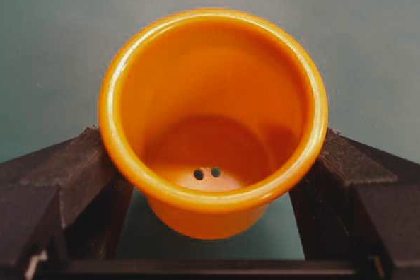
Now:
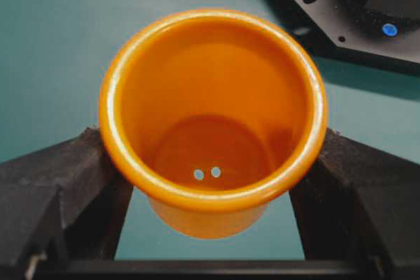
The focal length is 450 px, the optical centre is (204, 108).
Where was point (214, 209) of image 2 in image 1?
moved
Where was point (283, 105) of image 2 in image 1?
moved
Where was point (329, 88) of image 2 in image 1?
out of view
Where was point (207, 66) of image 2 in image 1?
moved
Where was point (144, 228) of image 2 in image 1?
hidden
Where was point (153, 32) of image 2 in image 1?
moved
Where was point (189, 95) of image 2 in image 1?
moved
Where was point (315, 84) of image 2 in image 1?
moved
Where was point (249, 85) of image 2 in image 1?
moved
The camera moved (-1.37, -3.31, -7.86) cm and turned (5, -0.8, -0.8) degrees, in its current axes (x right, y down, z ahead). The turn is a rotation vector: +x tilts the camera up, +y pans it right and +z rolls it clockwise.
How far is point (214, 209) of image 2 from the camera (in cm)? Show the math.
Match in image 1: it moved, so can't triangulate
Depth by eye ~ 9.8 cm
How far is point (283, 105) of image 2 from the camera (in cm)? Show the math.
Match in image 1: it moved, so can't triangulate
Depth by eye ~ 13.5 cm
